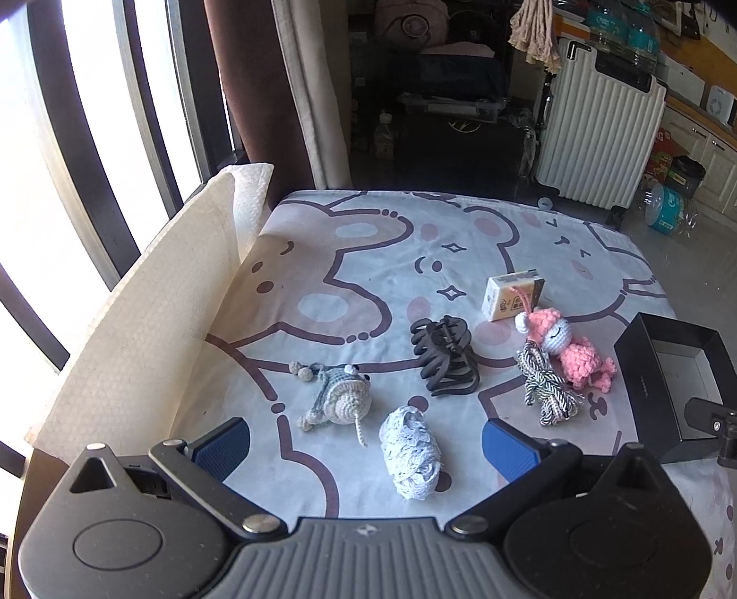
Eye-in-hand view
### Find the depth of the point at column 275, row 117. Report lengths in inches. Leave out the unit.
19.4

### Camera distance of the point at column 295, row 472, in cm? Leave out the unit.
30.0

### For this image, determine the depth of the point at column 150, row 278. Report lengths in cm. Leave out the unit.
30.5

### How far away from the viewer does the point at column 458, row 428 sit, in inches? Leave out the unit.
12.9

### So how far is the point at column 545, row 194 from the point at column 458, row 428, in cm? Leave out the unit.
89.5

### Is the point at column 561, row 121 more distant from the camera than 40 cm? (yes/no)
Yes

